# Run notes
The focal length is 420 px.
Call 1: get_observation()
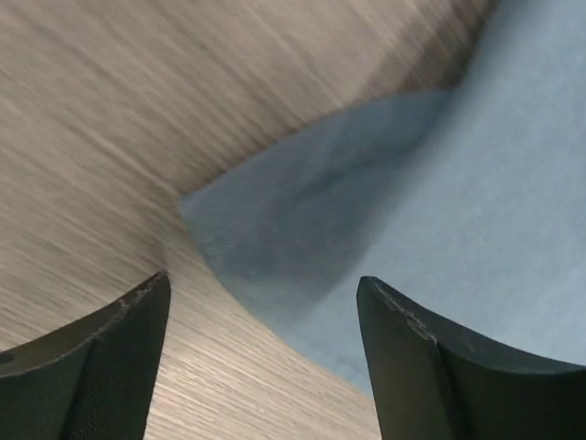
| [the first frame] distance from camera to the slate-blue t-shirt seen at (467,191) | 16.9 cm |
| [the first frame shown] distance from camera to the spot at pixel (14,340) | 14.2 cm |
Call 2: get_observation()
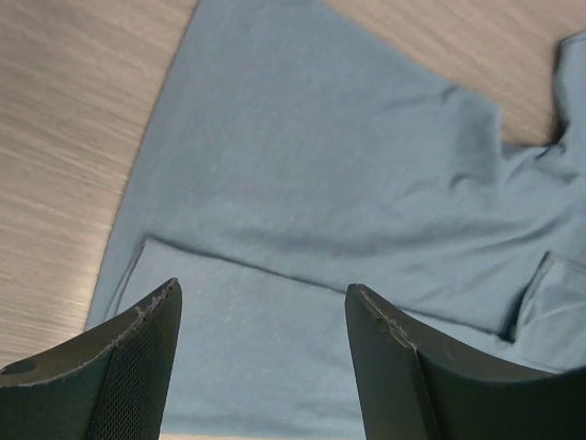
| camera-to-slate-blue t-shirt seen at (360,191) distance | 34.5 cm |
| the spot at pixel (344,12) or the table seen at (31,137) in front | The table seen at (31,137) |
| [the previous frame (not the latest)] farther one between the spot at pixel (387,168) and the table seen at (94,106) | The spot at pixel (387,168) |
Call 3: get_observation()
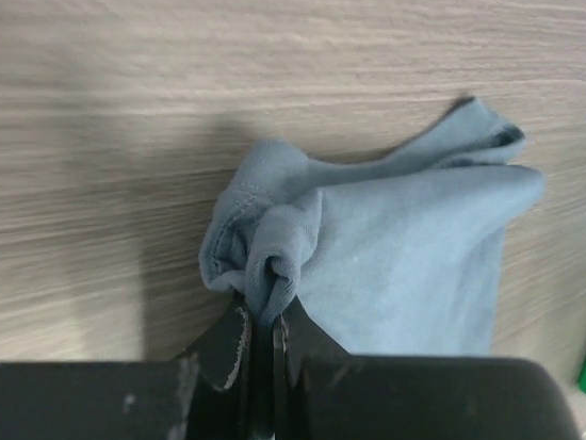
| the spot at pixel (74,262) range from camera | 14.7 cm |
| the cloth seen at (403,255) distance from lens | 21.5 cm |
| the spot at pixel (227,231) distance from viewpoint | 15.7 cm |
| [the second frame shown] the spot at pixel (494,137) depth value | 39.0 cm |
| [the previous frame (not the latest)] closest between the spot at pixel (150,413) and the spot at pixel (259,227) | The spot at pixel (150,413) |
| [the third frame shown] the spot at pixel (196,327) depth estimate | 18.5 cm |
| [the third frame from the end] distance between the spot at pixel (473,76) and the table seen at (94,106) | 12.7 cm |
